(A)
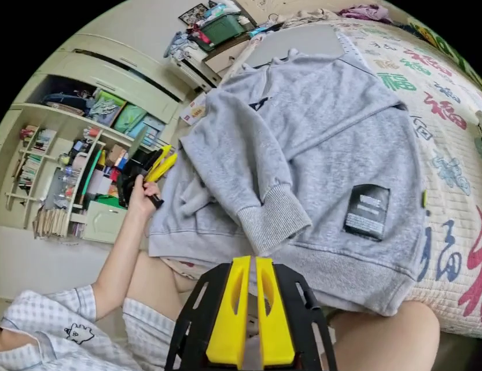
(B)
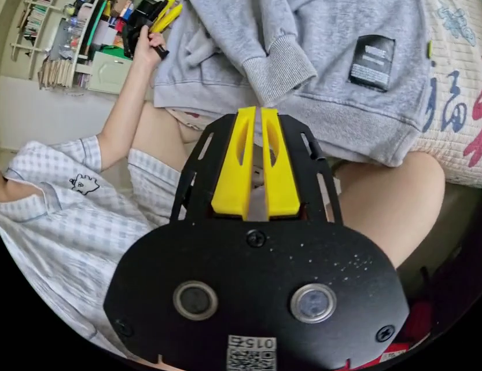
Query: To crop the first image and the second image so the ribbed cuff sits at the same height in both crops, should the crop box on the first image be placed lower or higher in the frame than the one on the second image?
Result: Lower
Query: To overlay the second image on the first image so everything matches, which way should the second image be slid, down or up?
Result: Down
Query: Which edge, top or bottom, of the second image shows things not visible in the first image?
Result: Bottom
